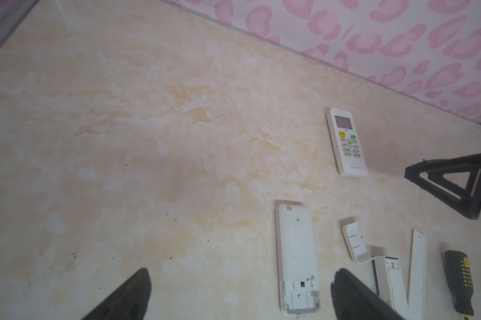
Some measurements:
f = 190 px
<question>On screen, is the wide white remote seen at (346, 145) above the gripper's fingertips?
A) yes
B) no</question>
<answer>A</answer>
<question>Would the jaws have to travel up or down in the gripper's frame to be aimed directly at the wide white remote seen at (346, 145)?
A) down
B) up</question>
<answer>A</answer>
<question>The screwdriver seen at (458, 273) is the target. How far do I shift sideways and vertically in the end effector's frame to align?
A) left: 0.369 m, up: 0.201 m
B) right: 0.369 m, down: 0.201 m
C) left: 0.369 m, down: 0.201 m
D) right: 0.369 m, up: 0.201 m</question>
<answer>B</answer>
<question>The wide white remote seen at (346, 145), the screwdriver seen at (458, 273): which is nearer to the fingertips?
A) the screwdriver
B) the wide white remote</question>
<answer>B</answer>
